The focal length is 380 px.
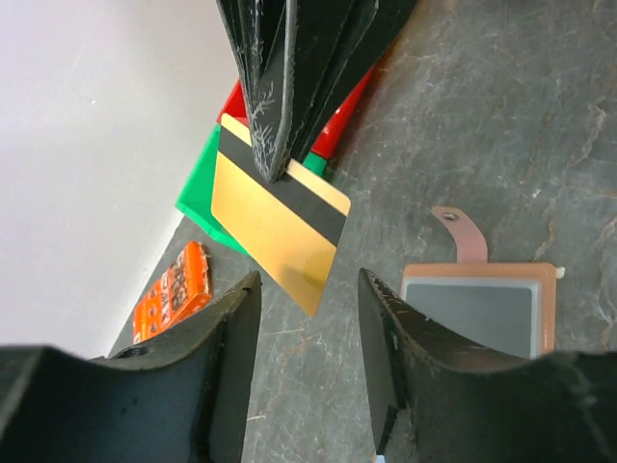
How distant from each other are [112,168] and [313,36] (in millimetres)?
603

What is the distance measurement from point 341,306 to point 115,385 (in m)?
0.296

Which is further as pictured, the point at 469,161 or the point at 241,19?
the point at 469,161

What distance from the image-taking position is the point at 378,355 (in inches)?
4.27

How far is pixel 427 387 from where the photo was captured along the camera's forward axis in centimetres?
6.3

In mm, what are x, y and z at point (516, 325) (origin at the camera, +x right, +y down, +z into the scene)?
(120, 55, 222)

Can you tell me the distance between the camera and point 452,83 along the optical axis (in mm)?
332

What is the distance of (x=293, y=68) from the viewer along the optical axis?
0.111 m

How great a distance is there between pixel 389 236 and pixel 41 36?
0.544 meters

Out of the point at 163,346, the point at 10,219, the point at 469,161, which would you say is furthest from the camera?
the point at 10,219

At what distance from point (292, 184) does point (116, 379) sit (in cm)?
10.4

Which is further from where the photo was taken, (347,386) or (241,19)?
(347,386)

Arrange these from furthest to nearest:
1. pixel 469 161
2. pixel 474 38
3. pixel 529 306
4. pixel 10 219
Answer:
pixel 10 219
pixel 474 38
pixel 469 161
pixel 529 306

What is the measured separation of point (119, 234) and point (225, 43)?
37.2 cm

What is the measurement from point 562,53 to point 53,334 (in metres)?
0.813

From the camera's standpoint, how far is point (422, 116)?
34.4 centimetres

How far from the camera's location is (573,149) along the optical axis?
0.240 metres

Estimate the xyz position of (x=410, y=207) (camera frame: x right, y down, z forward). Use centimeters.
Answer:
(8.1, -2.1, 31.7)

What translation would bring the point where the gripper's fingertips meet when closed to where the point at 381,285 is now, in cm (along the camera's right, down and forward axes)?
(2.4, -0.2, -2.3)

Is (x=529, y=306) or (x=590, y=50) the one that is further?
(x=590, y=50)

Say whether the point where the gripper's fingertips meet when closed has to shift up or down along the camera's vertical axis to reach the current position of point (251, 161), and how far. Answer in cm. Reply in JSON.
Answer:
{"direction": "up", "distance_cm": 4.9}

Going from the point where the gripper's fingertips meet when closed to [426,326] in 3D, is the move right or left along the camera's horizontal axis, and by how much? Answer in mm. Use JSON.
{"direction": "right", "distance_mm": 29}

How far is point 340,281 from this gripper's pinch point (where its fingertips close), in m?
0.199

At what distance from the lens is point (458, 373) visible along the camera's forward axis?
0.050 metres

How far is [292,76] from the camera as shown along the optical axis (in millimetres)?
113

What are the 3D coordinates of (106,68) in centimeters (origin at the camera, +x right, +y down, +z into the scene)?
(-30.9, -24.3, 55.6)

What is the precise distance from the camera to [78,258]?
0.636m
